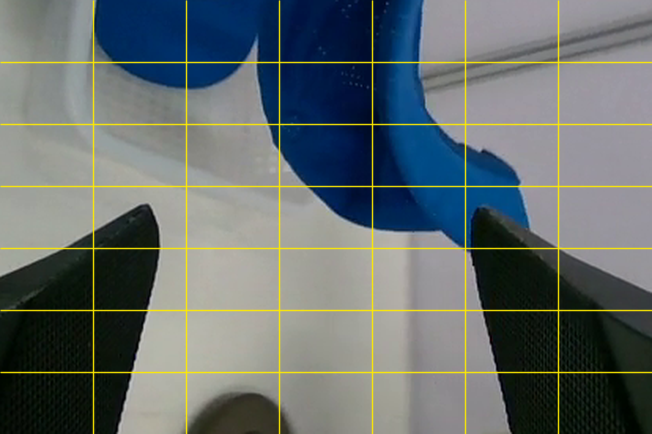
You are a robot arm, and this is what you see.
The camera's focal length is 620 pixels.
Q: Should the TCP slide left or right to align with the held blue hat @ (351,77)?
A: right
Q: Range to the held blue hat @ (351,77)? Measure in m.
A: 0.314
